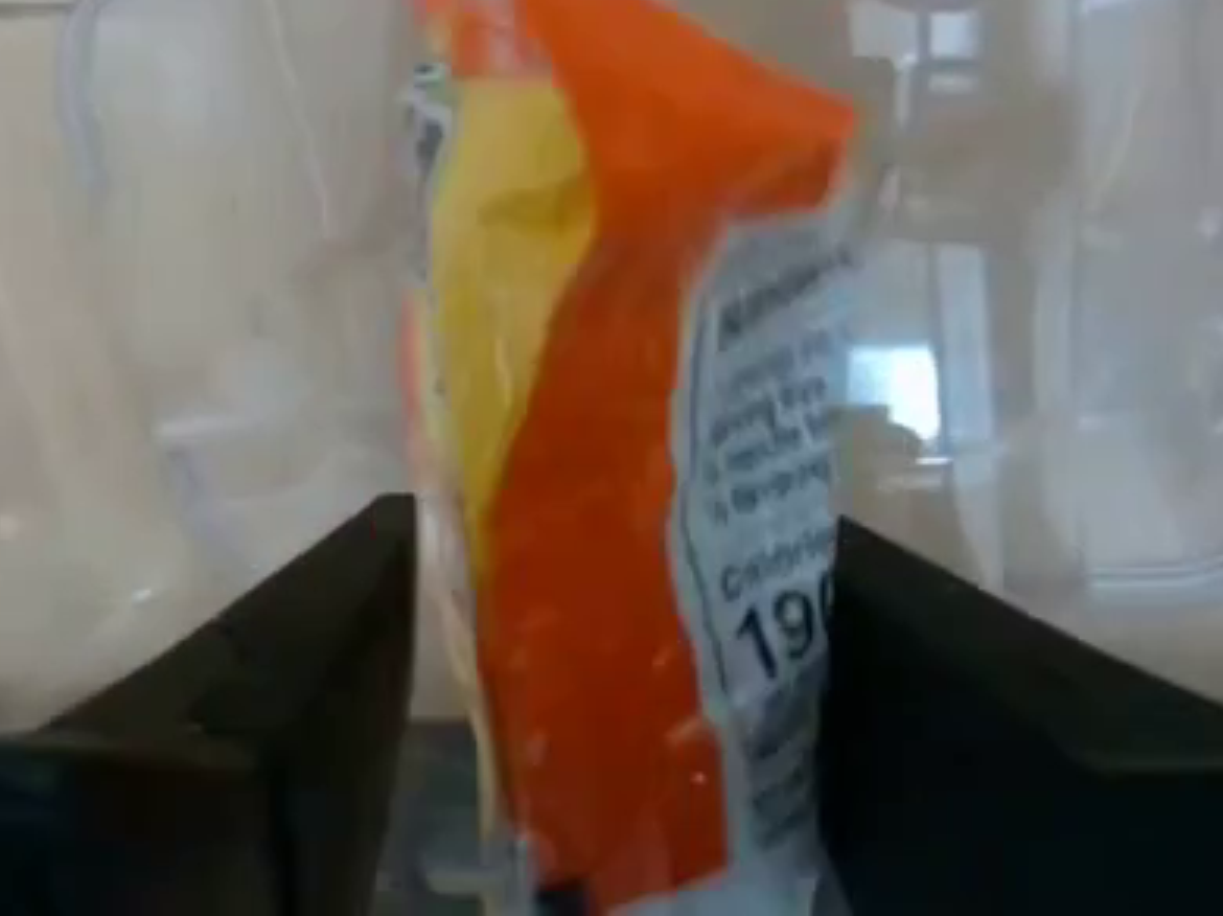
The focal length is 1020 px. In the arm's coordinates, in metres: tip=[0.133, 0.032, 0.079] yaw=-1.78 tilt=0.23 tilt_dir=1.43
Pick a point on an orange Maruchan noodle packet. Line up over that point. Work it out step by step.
Orange Maruchan noodle packet: at (619, 569)
Spot straight below the gripper: (580, 528)
Gap right in the picture ~ 0.007 m
Gap up in the picture ~ 0.016 m (as if seen from straight overhead; perspective puts the point's pixel below the landing spot)
Picture right, in the arm's axes = (cos(yaw), sin(yaw)) = (cos(-1.78), sin(-1.78)) = (-0.208, -0.978)
Picture up, in the arm's axes = (-sin(yaw), cos(yaw)) = (0.978, -0.208)
Move = gap right * picture right + gap up * picture up = 0.007 * (-0.208, -0.978) + 0.016 * (0.978, -0.208) = (0.014, -0.010) m
New position = tip + move = (0.133, 0.032) + (0.014, -0.010) = (0.147, 0.022) m
Length of the move = sqrt(0.014**2 + (-0.010)**2) = 0.017 m
Lined up to begin with (within 0.02 m)? 0.017 < 0.02, so yes
